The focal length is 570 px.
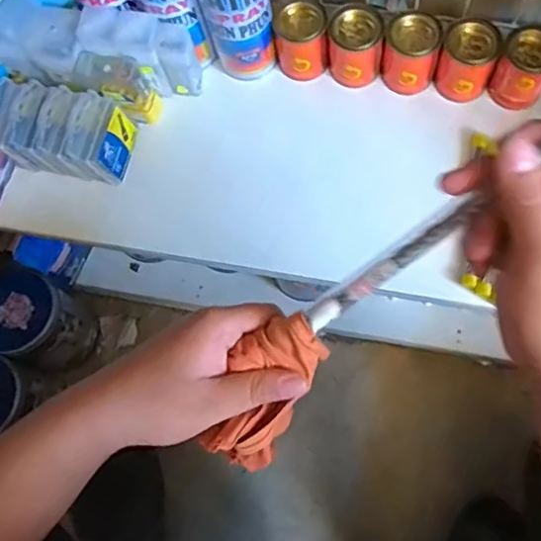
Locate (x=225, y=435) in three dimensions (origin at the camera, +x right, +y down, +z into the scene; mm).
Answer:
(-28, 104, 369)

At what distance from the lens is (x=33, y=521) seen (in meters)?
0.360

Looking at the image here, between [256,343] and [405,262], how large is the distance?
0.110 meters

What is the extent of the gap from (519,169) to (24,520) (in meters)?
0.342

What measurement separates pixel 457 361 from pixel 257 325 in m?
0.520

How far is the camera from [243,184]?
2.118 ft

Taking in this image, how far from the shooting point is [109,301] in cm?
89.3

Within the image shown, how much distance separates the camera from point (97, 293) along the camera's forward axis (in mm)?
885

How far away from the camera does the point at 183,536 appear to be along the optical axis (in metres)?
0.804

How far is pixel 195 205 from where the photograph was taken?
25.32 inches

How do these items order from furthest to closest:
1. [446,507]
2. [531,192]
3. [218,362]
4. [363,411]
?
[363,411] > [446,507] > [218,362] > [531,192]

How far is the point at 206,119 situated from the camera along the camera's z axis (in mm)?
628

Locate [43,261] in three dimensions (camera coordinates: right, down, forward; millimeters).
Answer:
(-301, -13, 785)

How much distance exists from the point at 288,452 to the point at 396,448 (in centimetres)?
15.8

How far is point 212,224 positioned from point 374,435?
0.415 meters

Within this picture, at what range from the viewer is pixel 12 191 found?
2.019 ft

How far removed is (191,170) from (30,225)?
0.176m

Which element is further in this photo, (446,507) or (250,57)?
(446,507)

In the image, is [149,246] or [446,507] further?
[446,507]

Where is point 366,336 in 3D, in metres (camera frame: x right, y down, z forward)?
(0.146, 0.099, 0.856)

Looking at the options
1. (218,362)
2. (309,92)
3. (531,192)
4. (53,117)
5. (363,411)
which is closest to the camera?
(531,192)

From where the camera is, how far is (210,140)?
0.634 meters

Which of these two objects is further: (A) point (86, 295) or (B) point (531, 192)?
(A) point (86, 295)
